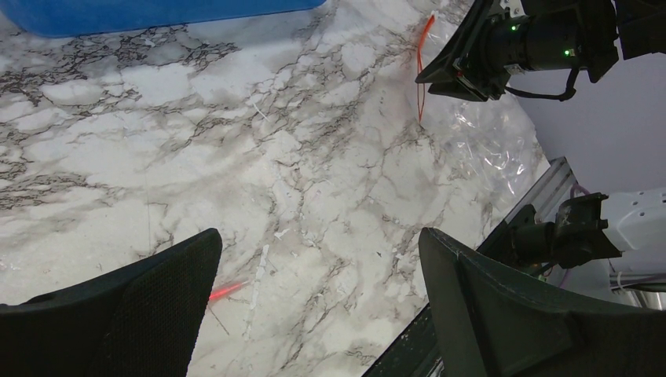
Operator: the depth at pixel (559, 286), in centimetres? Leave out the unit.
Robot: 61
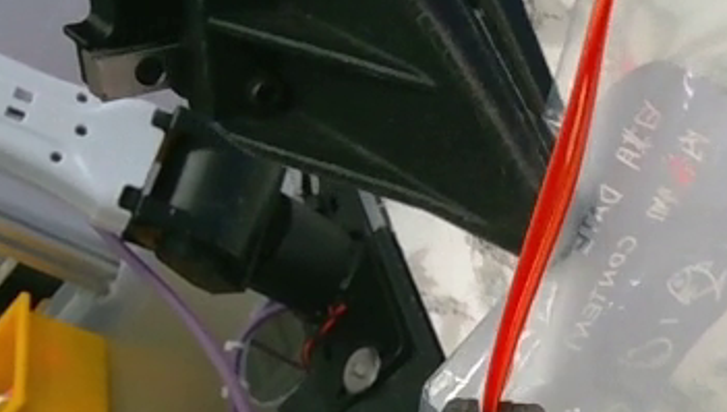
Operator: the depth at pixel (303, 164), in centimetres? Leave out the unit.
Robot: 18
